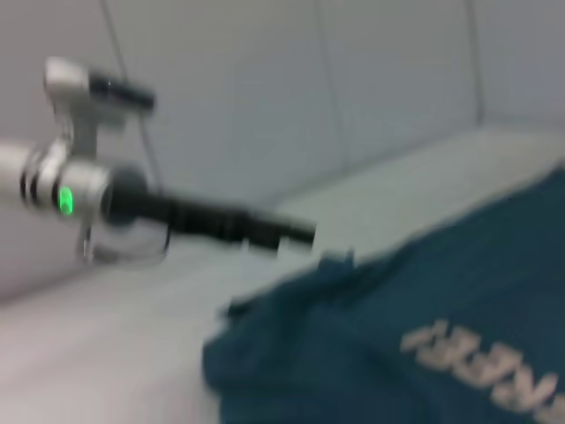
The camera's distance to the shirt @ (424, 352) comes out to 48.4 cm.
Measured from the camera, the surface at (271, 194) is 101.4 cm away.
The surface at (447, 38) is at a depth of 113.5 cm.
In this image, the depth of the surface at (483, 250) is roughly 64.2 cm.
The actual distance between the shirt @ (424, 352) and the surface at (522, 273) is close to 16.7 cm.
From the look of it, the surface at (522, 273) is 57.5 cm from the camera.
